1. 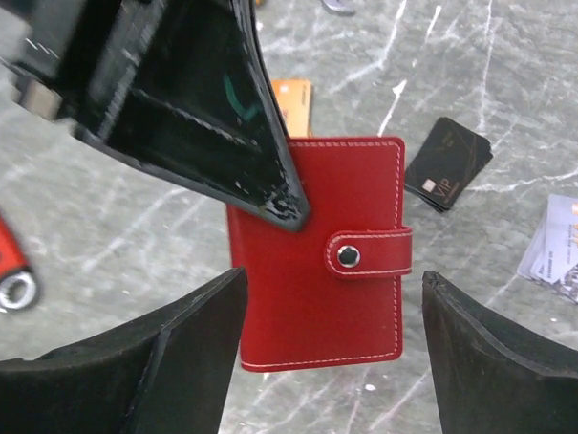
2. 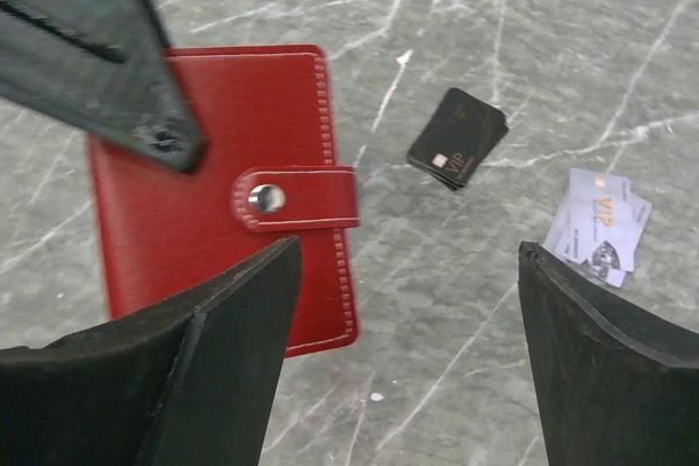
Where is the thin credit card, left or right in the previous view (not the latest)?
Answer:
right
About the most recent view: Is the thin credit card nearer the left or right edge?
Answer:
right
